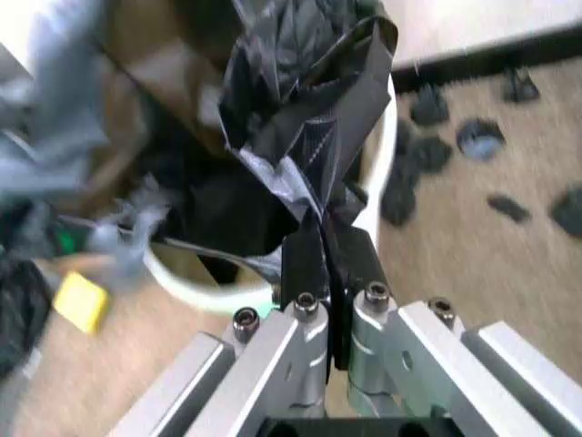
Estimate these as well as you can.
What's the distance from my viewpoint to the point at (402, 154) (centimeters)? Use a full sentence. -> The distance from the camera to the point at (402, 154) is 50.0cm.
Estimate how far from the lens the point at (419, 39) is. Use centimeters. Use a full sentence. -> The z-distance from the camera to the point at (419, 39) is 48.1cm.
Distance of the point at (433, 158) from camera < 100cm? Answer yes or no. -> Yes
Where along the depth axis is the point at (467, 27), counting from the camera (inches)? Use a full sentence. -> The camera sees the point at (467, 27) at a depth of 18.1in.
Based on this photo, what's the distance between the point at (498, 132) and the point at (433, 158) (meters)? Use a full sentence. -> In the real scene, the point at (498, 132) and the point at (433, 158) are separated by 0.104m, point to point.
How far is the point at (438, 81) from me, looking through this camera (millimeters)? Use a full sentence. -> The point at (438, 81) appears at a camera distance of 527mm.
